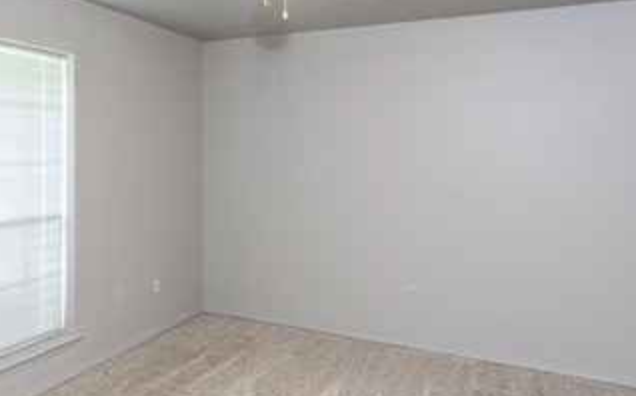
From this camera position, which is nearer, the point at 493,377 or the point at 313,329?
the point at 493,377

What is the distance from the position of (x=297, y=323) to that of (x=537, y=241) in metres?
1.98

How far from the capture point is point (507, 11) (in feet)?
12.3

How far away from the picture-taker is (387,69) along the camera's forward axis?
414 centimetres

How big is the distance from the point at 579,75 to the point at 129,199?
3.21m

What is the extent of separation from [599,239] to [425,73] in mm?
1628

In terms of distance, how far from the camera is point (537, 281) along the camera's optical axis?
3813mm

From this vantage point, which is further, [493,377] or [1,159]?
[493,377]

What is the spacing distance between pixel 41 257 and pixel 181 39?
7.11 feet

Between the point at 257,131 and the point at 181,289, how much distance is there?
1.52 m

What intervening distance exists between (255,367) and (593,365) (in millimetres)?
2250

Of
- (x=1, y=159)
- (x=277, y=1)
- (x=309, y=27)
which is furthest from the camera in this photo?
(x=309, y=27)

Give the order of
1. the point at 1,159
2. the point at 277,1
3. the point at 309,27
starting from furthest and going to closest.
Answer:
the point at 309,27 → the point at 277,1 → the point at 1,159

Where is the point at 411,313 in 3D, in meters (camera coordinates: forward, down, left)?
(4.16, 0.88, -0.69)

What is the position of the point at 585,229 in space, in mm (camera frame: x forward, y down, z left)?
(3686, 205, -1735)

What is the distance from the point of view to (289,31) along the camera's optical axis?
14.2 feet

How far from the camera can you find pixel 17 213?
9.94 feet

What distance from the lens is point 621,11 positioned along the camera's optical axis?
353 centimetres

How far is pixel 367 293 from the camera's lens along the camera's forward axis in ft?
14.1

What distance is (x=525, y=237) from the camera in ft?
12.6

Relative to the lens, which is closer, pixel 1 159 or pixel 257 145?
pixel 1 159

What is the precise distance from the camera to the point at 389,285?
13.8ft

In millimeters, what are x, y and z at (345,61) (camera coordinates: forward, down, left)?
(4248, -1085, -190)
